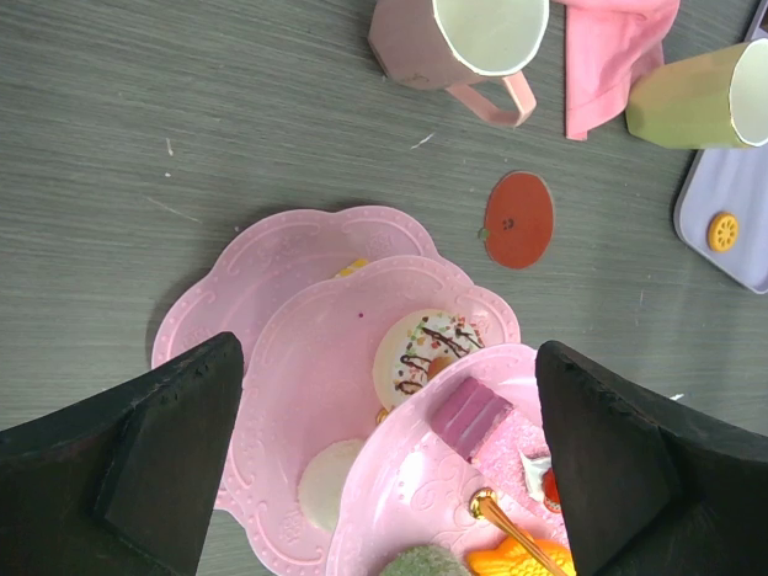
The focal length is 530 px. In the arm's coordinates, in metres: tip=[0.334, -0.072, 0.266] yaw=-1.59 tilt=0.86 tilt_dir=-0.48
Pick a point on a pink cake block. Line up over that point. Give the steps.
Pink cake block: at (473, 412)
Spot straight below the gripper: (228, 270)
Error right in the picture ≈ 0.050 m
Error up in the picture ≈ -0.036 m
Picture right, in the arm's axes = (cos(yaw), sin(yaw)) = (cos(-1.59), sin(-1.59)) = (-0.019, -1.000)
Picture up, in the arm's axes = (-sin(yaw), cos(yaw)) = (1.000, -0.019)
Move = error right × picture right + error up × picture up = 0.050 × (-0.019, -1.000) + (-0.036) × (1.000, -0.019) = (-0.037, -0.049) m
New position = tip + move = (0.334, -0.072) + (-0.037, -0.049) = (0.297, -0.121) m
Length of the move = √((-0.037)² + (-0.049)²) = 0.061 m
Lined up before moving (within 0.02 m)? 0.061 ≥ 0.02, so no
